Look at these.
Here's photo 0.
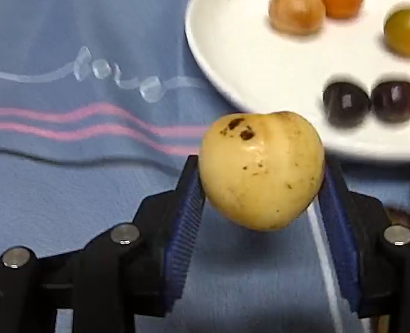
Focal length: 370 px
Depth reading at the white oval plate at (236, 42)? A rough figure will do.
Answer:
0.27 meters
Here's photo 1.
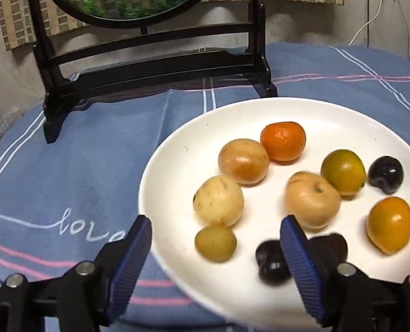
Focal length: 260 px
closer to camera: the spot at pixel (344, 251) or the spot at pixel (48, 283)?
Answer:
the spot at pixel (48, 283)
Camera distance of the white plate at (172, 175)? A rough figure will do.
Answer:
0.24 meters
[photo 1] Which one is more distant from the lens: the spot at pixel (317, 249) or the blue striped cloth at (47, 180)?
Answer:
the blue striped cloth at (47, 180)
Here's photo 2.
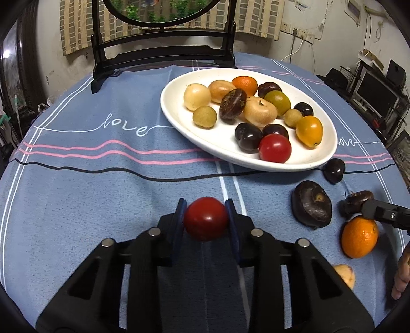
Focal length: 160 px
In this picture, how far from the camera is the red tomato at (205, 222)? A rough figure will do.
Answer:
0.10 meters
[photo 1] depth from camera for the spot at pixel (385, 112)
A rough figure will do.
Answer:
0.29 meters
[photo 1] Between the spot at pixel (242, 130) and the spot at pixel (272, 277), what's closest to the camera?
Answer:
the spot at pixel (272, 277)
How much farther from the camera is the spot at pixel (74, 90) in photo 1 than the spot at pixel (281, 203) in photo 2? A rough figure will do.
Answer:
0.24 meters
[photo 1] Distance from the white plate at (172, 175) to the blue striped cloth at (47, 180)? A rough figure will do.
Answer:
0.16 meters
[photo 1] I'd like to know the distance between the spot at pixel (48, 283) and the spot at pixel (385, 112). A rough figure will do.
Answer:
0.40 meters
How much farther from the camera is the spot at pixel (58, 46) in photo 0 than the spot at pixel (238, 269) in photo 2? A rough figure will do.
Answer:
0.17 meters
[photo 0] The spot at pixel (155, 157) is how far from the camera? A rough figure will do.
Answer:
0.21 meters
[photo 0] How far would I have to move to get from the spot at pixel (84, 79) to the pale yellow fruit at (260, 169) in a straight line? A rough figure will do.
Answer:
0.17 meters
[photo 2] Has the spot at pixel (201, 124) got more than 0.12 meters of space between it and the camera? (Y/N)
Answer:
Y
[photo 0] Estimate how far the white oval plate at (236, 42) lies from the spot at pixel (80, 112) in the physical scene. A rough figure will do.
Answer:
0.13 meters
